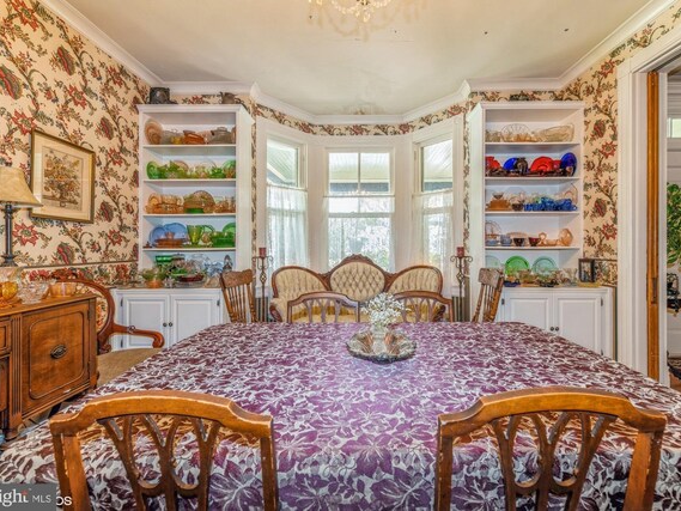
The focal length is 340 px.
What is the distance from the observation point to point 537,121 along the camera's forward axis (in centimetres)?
340

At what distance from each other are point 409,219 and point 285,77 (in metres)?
2.04

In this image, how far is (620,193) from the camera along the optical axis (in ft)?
8.44

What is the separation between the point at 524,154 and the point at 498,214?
2.61 ft

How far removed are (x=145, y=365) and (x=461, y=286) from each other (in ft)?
9.50

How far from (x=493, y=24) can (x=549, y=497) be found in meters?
2.90

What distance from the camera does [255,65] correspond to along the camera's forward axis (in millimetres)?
3103

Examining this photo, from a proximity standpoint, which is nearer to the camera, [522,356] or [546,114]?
[522,356]

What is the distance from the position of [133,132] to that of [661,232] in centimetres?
452

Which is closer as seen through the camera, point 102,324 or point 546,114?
point 102,324

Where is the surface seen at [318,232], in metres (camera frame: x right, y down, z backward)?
(-0.26, -0.28, -4.21)

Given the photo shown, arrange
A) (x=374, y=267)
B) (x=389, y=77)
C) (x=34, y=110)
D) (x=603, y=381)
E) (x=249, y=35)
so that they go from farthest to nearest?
1. (x=374, y=267)
2. (x=389, y=77)
3. (x=249, y=35)
4. (x=34, y=110)
5. (x=603, y=381)

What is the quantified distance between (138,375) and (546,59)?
3733 millimetres

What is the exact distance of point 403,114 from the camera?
4072mm

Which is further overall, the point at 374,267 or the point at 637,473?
the point at 374,267

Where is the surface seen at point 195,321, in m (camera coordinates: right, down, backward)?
(-1.22, 0.56, -2.94)

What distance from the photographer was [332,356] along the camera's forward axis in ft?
4.34

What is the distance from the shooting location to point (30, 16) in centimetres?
220

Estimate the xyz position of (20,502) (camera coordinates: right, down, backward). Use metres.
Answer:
(-0.66, 0.51, -0.73)

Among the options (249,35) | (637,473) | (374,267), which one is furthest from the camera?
(374,267)

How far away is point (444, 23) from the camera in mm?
2439

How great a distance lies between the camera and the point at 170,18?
8.15ft

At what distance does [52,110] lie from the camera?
2355 mm
